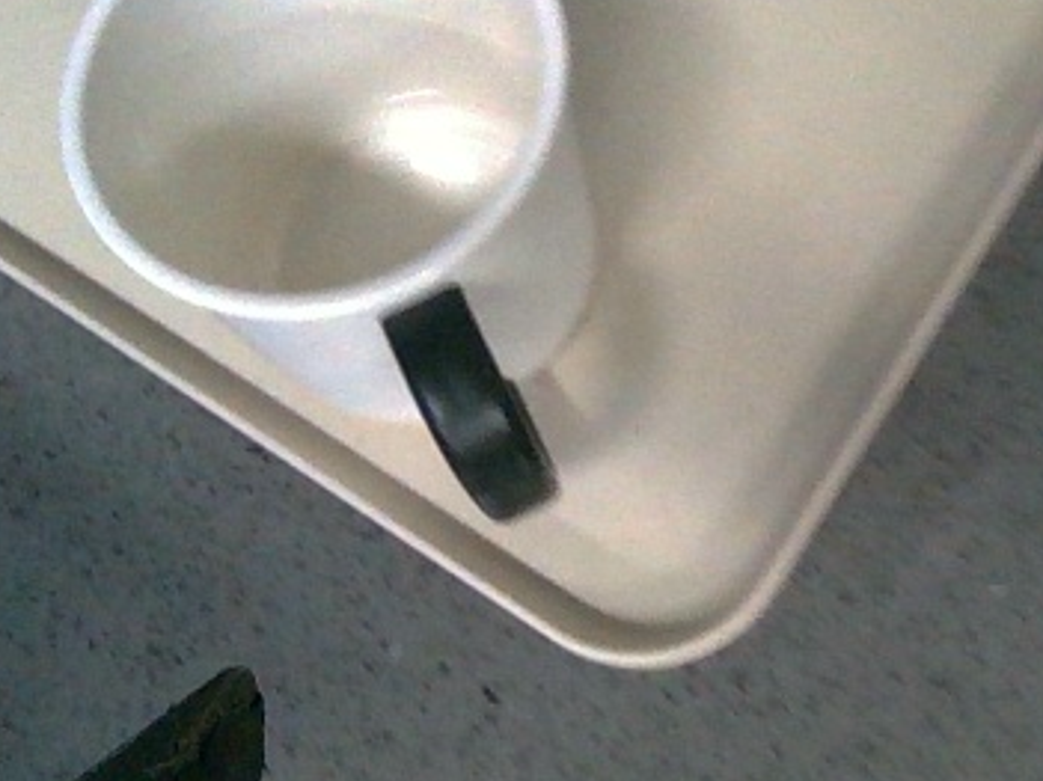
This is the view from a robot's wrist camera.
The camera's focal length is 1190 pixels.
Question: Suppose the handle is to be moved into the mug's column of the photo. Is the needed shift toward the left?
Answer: yes

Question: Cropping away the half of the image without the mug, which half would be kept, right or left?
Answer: left

